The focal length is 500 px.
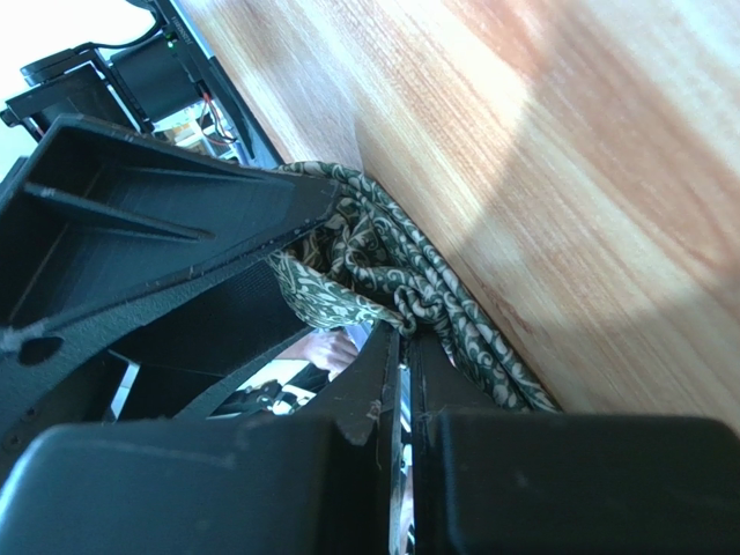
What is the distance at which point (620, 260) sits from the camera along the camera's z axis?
5.8 cm

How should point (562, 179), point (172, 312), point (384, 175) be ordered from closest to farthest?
1. point (562, 179)
2. point (384, 175)
3. point (172, 312)

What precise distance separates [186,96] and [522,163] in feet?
1.49

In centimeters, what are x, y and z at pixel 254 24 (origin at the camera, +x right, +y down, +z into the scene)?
(-4.1, -9.0, 18.1)

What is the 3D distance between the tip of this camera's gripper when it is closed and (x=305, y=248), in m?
0.04

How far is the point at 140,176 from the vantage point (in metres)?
0.15

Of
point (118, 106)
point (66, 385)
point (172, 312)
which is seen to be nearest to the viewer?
point (66, 385)

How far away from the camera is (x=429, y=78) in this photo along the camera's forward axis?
7.8 centimetres

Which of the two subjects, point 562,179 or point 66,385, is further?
point 66,385

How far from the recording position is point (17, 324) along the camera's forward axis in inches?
5.21

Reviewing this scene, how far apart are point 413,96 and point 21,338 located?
0.342 ft

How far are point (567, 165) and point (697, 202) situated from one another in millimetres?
17

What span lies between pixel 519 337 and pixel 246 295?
0.11m

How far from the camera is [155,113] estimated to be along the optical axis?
1.483ft

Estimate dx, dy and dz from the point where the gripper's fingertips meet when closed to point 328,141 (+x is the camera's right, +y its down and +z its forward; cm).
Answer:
(-2.6, -6.4, 2.6)

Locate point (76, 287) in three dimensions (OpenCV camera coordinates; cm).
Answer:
(-7.6, 0.3, 13.7)

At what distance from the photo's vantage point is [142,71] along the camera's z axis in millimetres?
435

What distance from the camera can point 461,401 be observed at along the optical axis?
8.5 centimetres

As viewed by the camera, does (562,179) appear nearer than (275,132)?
Yes

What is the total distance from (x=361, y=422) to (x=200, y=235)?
3.19 inches

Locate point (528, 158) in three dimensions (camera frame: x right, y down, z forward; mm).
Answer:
(21, -16, 65)

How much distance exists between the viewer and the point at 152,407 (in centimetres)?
17.7

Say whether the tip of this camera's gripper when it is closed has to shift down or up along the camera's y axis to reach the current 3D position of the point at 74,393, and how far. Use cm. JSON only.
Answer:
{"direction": "down", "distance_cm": 2.1}

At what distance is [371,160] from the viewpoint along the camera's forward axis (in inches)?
5.43

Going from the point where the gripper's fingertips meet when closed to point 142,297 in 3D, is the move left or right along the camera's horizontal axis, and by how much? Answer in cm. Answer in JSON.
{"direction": "left", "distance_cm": 6.8}

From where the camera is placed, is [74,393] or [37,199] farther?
[74,393]

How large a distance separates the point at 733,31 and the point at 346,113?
4.37 inches
